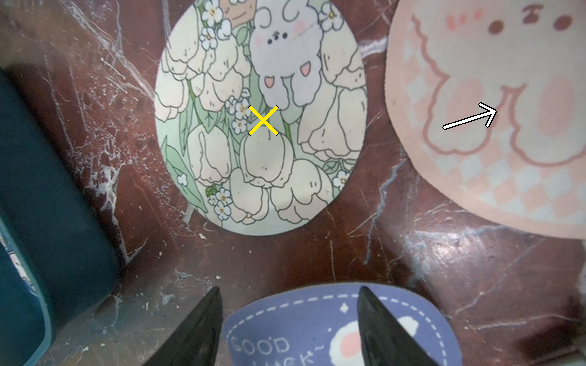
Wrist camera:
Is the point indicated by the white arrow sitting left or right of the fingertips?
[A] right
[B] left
A
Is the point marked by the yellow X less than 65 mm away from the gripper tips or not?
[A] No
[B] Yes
A
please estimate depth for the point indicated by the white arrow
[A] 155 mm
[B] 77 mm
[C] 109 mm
C
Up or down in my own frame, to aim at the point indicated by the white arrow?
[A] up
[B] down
A
